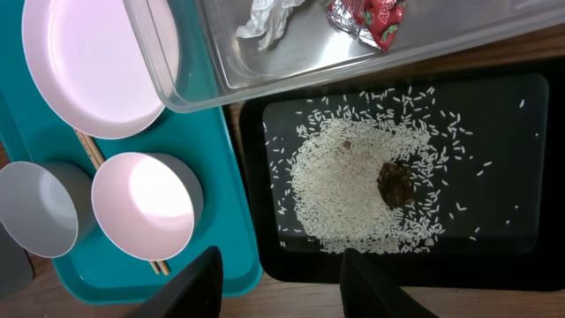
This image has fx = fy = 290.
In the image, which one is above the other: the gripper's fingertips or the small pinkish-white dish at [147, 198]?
The small pinkish-white dish at [147, 198].
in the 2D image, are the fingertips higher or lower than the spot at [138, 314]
Higher.
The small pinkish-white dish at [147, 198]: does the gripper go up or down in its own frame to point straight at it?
Down.
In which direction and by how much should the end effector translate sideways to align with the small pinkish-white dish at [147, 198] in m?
0.158 m left.
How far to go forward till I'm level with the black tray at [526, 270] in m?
Around 0.121 m.
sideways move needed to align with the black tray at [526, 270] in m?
0.222 m right.
